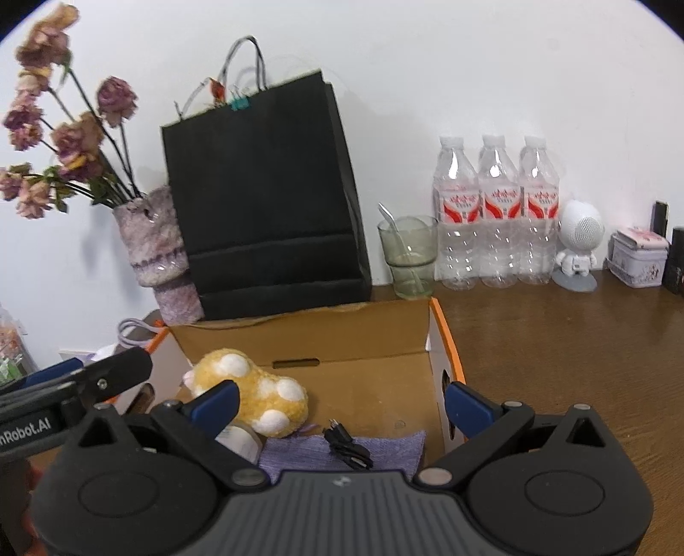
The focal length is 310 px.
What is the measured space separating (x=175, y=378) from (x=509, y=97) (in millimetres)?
606

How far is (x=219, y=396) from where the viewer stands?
109mm

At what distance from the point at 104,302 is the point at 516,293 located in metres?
0.940

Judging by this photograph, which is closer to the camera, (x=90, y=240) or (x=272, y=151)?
(x=272, y=151)

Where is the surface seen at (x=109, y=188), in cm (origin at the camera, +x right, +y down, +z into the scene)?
(-37.5, -19.4, 38.3)

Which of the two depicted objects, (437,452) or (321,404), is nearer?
(437,452)

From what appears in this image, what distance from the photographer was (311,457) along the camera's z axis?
0.805 ft

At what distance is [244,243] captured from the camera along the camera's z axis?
0.410 metres

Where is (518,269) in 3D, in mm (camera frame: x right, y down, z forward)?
(270, -61, 433)

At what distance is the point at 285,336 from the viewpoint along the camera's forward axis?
1.170ft

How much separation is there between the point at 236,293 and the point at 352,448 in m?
0.302

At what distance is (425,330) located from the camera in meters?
0.337

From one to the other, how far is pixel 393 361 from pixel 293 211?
0.705 ft

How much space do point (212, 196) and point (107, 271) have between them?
19.09 inches

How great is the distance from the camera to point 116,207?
392mm

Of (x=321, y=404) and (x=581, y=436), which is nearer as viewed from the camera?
(x=581, y=436)

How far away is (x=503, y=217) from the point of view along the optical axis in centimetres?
38.7

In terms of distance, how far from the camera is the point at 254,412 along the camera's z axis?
0.795 ft

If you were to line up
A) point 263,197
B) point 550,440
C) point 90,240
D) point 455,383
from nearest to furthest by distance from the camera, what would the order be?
point 550,440 < point 455,383 < point 263,197 < point 90,240

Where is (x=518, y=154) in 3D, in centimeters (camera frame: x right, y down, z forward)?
(26.4, -23.2, 38.1)

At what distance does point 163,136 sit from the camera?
0.347 m

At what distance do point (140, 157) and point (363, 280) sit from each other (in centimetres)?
48.9

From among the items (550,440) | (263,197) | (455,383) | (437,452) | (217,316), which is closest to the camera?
(550,440)
